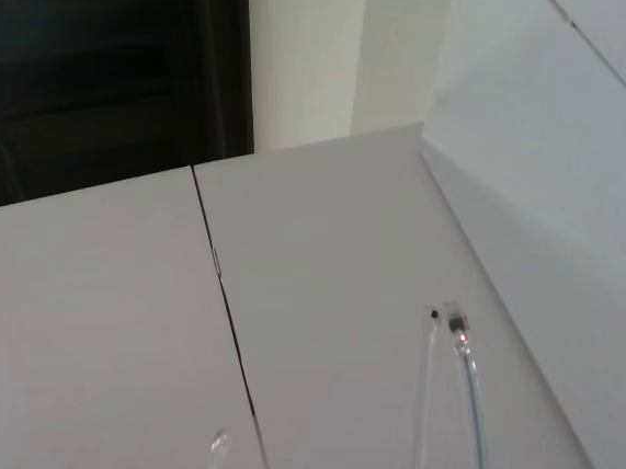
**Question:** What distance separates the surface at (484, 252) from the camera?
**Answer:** The surface at (484, 252) sits about 91.0 centimeters away.

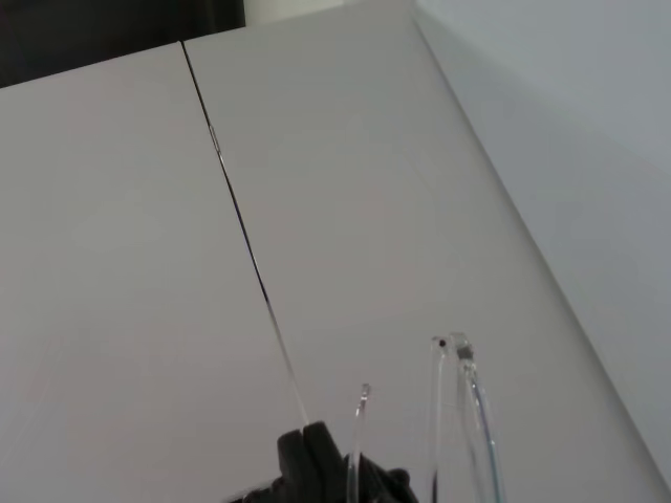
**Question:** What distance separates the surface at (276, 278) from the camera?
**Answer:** The surface at (276, 278) sits about 83.0 centimeters away.

